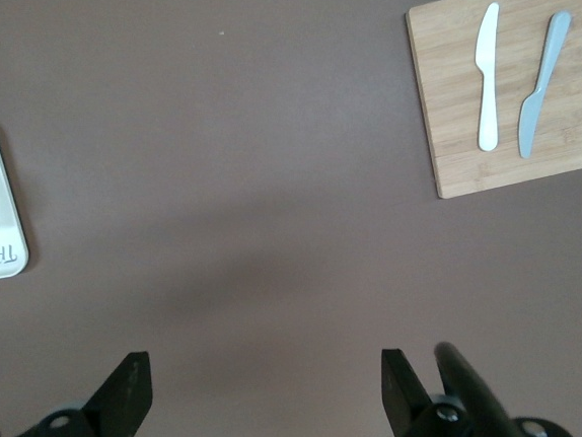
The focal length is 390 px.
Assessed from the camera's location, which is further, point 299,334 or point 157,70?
point 299,334

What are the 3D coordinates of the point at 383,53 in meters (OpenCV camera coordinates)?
(0.115, -0.206, 0.484)

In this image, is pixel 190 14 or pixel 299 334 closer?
pixel 190 14

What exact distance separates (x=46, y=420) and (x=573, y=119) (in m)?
0.583

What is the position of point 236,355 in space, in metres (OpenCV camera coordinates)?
(-0.077, 0.195, 0.559)

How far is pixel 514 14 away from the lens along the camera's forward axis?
1.498ft

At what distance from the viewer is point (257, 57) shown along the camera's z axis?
49.1 cm

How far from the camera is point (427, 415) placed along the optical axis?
106 mm

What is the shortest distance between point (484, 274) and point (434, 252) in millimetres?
74

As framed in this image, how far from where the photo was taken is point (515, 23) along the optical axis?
458 millimetres

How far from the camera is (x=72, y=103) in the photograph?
51.0 centimetres

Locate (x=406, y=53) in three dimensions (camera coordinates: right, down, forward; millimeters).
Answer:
(143, -206, 483)

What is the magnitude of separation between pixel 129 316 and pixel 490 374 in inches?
20.31

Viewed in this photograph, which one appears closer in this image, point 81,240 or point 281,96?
point 281,96

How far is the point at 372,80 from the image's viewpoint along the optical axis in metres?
0.490

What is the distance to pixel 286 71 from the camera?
1.616 ft

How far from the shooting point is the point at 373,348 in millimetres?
549

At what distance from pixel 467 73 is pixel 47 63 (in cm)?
53.3

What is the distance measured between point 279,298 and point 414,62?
13.93 inches

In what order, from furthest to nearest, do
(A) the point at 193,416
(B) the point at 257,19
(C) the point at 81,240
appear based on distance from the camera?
1. (A) the point at 193,416
2. (C) the point at 81,240
3. (B) the point at 257,19

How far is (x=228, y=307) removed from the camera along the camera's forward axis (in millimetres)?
548

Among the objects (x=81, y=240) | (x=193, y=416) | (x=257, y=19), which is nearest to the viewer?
(x=257, y=19)
